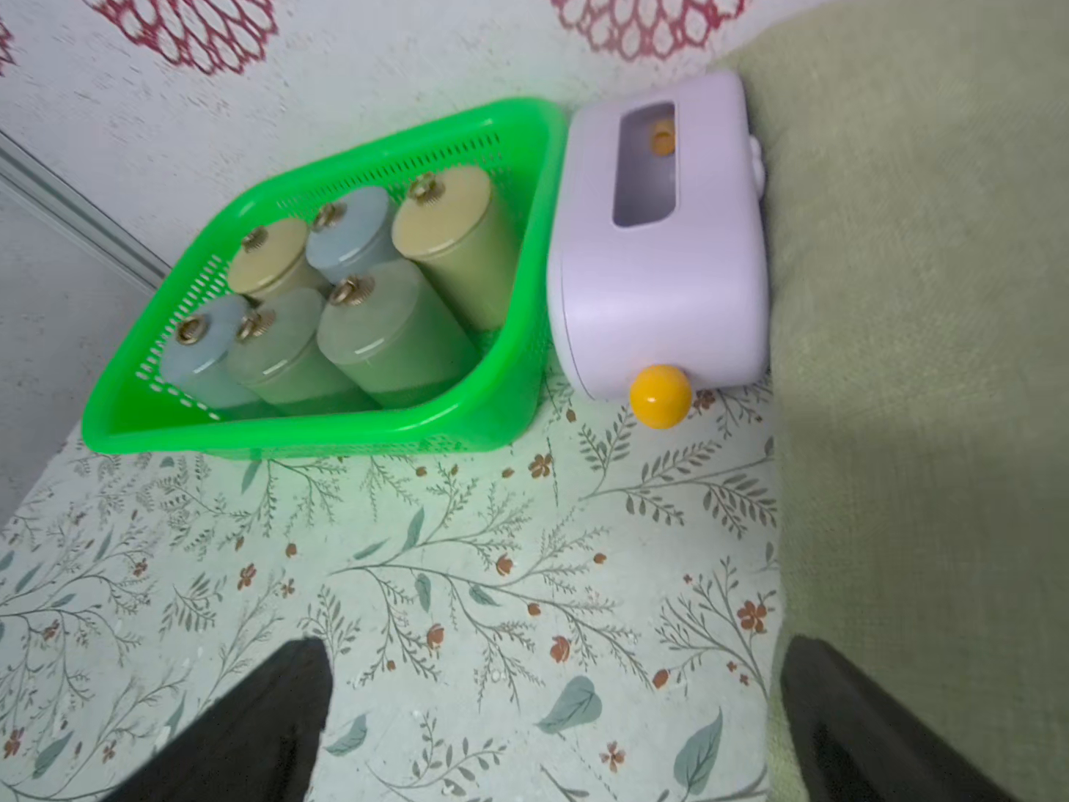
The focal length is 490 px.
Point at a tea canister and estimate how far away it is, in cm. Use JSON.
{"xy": [392, 336], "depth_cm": 30.2}
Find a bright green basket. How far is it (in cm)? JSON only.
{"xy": [509, 135], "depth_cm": 37.9}
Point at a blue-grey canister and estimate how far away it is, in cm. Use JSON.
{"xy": [348, 242], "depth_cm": 37.5}
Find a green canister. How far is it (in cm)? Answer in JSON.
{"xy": [279, 364], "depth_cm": 33.2}
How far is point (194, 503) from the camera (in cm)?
43.2
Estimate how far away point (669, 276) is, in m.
0.23
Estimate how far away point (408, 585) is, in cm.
31.1
